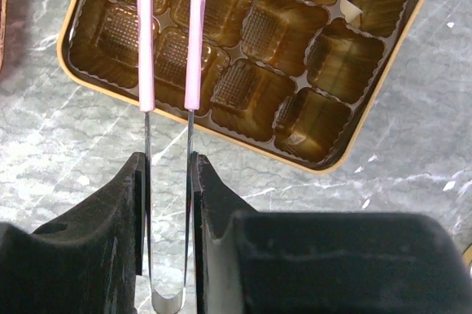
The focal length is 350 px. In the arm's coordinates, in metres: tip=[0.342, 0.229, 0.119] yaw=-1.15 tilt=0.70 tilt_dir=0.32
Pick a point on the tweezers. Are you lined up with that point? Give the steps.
Tweezers: pixel (147, 102)
Going straight down, the gripper lands at: (166, 117)
Gap right in the picture ~ -0.010 m
Gap up in the picture ~ 0.026 m
Picture right, in the arm's axes = (cos(yaw), sin(yaw)) = (cos(-1.15), sin(-1.15)) = (0.408, -0.913)
Picture up, in the arm's axes = (-sin(yaw), cos(yaw)) = (0.913, 0.408)
Move = gap right * picture right + gap up * picture up = -0.010 * (0.408, -0.913) + 0.026 * (0.913, 0.408) = (0.020, 0.020) m
Target = tip + move = (0.342, 0.229) + (0.020, 0.020) = (0.362, 0.249) m
Distance to move = sqrt(0.020**2 + 0.020**2) = 0.028 m
Lined up (within 0.02 m)? 0.028 >= 0.02, so no
